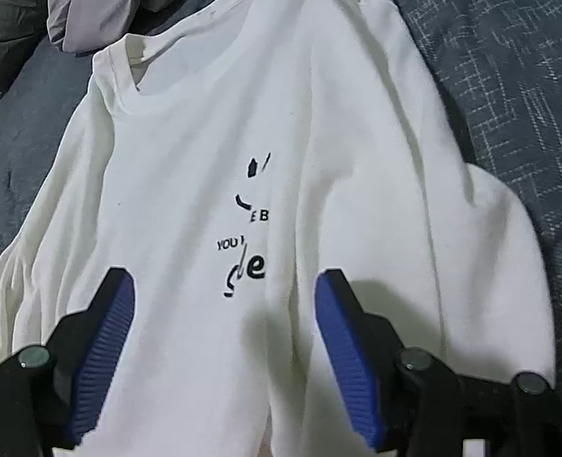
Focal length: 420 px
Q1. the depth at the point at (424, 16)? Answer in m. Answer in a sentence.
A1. The distance from the camera to the point at (424, 16) is 0.186 metres.

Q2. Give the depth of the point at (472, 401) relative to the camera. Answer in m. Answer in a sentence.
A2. Along the camera's viewing axis, the point at (472, 401) is 0.076 metres out.

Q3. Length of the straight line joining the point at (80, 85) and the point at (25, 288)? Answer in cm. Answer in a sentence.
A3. The segment joining the point at (80, 85) and the point at (25, 288) has a length of 27.6 centimetres.

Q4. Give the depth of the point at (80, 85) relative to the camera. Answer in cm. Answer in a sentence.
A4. From where the picture was taken, the point at (80, 85) is about 43.1 centimetres away.

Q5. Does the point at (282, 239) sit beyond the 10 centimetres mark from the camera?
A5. yep

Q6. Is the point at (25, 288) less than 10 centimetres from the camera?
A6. nope

